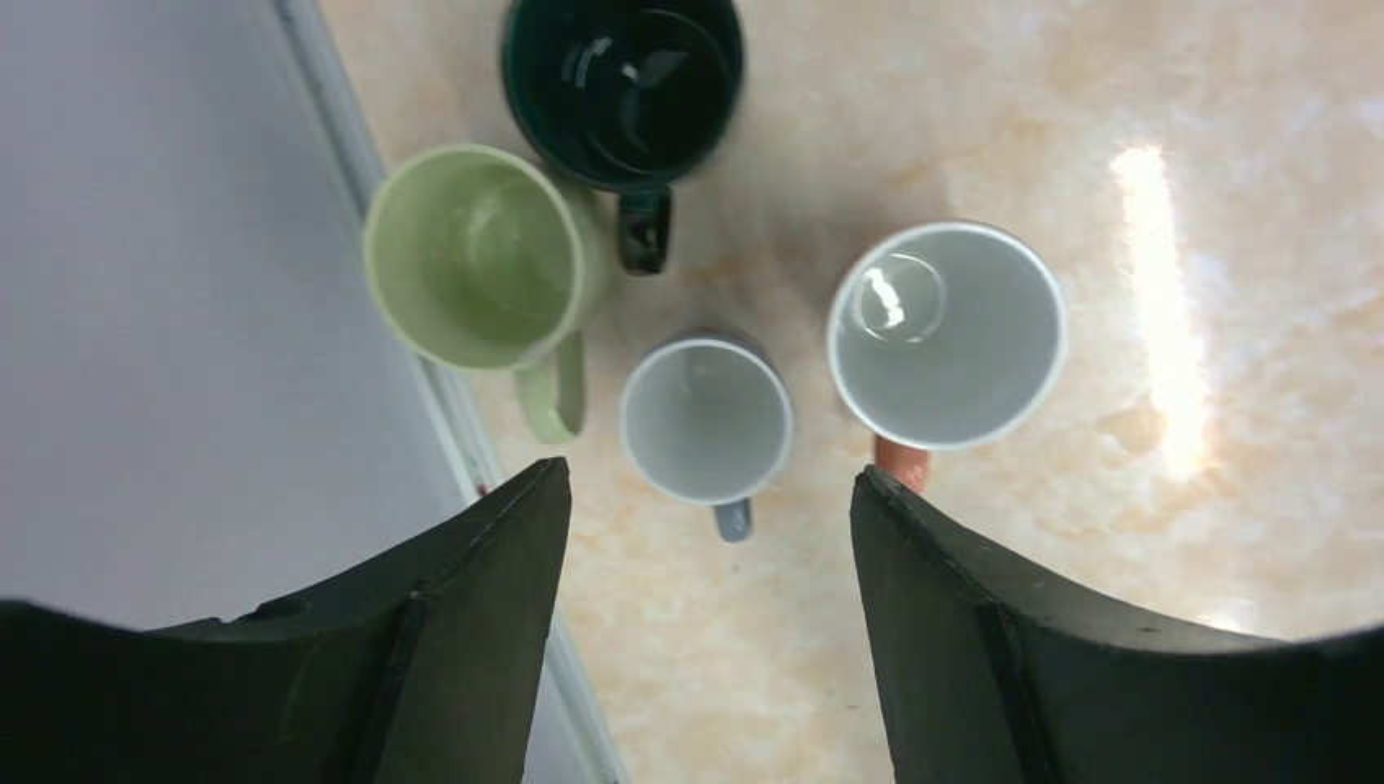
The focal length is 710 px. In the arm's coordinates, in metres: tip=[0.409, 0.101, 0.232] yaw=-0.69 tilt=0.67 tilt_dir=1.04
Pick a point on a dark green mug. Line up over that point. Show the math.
Dark green mug: at (622, 69)
Going straight down, the gripper lands at: (757, 344)
Offset right in the picture ≈ -0.064 m
Offset up in the picture ≈ 0.129 m
Picture right, in the arm's axes = (cos(yaw), sin(yaw)) = (cos(-0.69), sin(-0.69)) = (0.771, -0.637)
Picture up, in the arm's axes = (-sin(yaw), cos(yaw)) = (0.637, 0.771)
Move = offset right × picture right + offset up × picture up = -0.064 × (0.771, -0.637) + 0.129 × (0.637, 0.771) = (0.033, 0.140) m
New position = tip + move = (0.409, 0.101) + (0.033, 0.140) = (0.442, 0.241) m
Length of the move = √(0.033² + 0.140²) = 0.144 m
Lined up before moving (within 0.02 m)? 0.144 ≥ 0.02, so no
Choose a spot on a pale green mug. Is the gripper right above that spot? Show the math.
Pale green mug: at (487, 237)
Going straight down, the gripper lands at: (757, 344)
Offset right in the picture ≈ -0.134 m
Offset up in the picture ≈ 0.053 m
Picture right, in the arm's axes = (cos(yaw), sin(yaw)) = (cos(-0.69), sin(-0.69)) = (0.771, -0.637)
Picture up, in the arm's axes = (-sin(yaw), cos(yaw)) = (0.637, 0.771)
Move = offset right × picture right + offset up × picture up = -0.134 × (0.771, -0.637) + 0.053 × (0.637, 0.771) = (-0.070, 0.126) m
New position = tip + move = (0.409, 0.101) + (-0.070, 0.126) = (0.339, 0.227) m
Length of the move = √((-0.070)² + 0.126²) = 0.144 m
Lined up (within 0.02 m)? 0.144 ≥ 0.02, so no
